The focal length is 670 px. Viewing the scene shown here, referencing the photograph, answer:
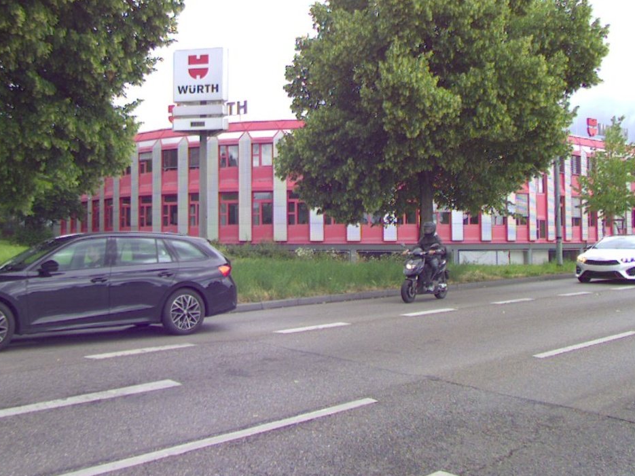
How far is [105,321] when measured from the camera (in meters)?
8.68

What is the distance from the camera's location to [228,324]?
33.7ft

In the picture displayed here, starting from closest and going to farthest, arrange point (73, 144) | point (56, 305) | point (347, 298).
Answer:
point (56, 305) → point (73, 144) → point (347, 298)

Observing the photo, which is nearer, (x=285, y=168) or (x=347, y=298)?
(x=347, y=298)

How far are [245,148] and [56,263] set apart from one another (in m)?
32.3

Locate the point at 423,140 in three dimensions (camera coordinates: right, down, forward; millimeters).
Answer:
(2650, -2386, 17608)

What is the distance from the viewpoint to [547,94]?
1746 cm

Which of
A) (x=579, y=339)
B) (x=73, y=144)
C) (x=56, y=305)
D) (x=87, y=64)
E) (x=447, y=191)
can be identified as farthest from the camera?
(x=447, y=191)

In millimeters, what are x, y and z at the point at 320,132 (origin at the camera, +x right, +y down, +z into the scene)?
(71, -2908, 19253)

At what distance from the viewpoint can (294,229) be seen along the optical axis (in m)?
39.7

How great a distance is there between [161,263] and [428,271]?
6.87 m

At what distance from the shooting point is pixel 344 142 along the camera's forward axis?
64.2 ft

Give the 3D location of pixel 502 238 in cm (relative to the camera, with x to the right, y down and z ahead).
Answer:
(1112, -4, 4301)

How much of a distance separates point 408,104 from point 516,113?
340cm

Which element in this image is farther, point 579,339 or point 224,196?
point 224,196

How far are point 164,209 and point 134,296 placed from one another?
4441 cm

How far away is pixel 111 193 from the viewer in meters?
45.3

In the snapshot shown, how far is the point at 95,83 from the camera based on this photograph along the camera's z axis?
1160 cm

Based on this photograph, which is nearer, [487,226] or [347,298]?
[347,298]

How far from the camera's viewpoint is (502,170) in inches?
868

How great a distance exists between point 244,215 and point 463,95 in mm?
23806

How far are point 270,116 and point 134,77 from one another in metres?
28.0

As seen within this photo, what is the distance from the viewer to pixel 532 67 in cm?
1740
